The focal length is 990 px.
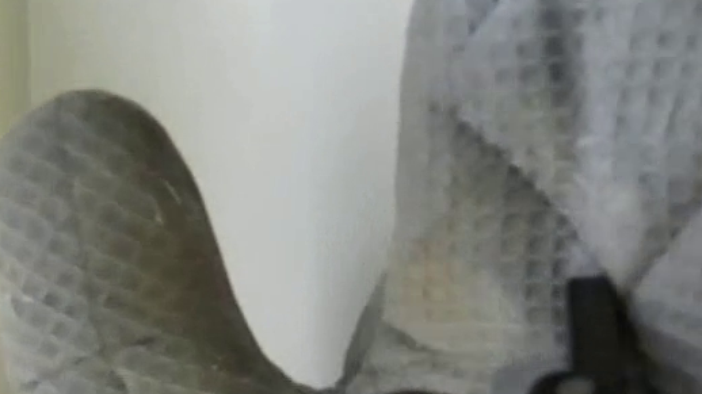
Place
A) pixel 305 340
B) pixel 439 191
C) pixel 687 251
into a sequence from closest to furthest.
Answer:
pixel 687 251 → pixel 439 191 → pixel 305 340

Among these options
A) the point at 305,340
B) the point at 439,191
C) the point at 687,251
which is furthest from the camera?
the point at 305,340

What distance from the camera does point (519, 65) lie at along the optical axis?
0.147 m

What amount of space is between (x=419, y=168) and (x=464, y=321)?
0.083 feet

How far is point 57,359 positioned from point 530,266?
78 millimetres

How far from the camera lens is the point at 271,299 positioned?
0.961ft

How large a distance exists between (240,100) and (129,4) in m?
0.056

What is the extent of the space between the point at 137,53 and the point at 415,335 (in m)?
0.194

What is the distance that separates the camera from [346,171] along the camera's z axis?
0.273 m

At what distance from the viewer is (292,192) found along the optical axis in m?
0.287

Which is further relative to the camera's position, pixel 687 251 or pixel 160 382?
pixel 160 382

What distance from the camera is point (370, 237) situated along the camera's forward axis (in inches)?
10.51

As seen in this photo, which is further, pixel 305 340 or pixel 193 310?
pixel 305 340

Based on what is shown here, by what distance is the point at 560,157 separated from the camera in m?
0.146

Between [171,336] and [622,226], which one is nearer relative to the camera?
[622,226]

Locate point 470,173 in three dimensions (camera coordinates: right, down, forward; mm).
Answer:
(19, -4, 153)

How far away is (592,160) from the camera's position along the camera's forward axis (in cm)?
14.3

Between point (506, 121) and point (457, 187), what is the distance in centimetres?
1.3

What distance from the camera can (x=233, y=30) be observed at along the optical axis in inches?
11.86

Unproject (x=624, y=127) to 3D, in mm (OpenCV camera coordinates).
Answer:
(39, -10, 140)

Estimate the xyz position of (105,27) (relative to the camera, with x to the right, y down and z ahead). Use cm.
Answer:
(-7.5, -5.3, 33.6)

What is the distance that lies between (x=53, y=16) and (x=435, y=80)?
22.3 centimetres

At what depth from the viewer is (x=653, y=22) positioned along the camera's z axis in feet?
0.456
